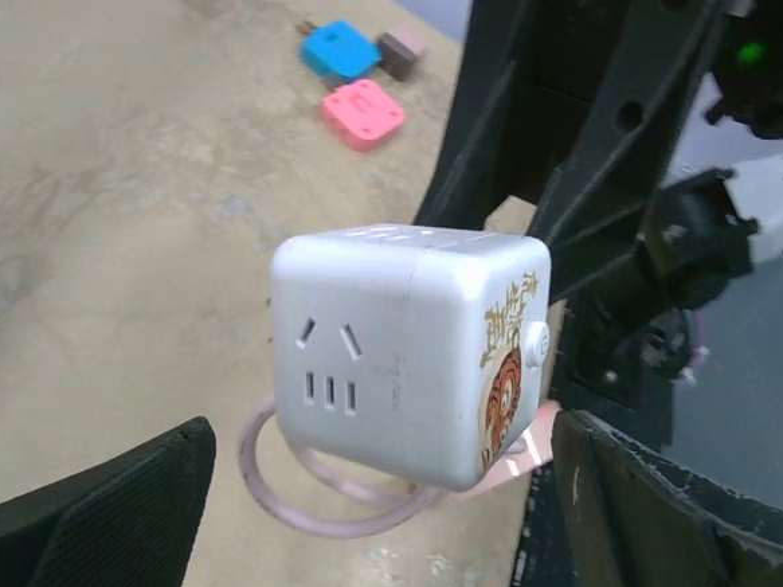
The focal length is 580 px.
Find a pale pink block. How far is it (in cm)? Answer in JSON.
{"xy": [364, 117], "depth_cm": 49.3}
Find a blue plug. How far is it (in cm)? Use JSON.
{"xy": [340, 54], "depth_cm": 51.6}
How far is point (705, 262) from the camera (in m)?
0.42
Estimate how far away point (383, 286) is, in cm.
12.4
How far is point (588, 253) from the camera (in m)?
0.20
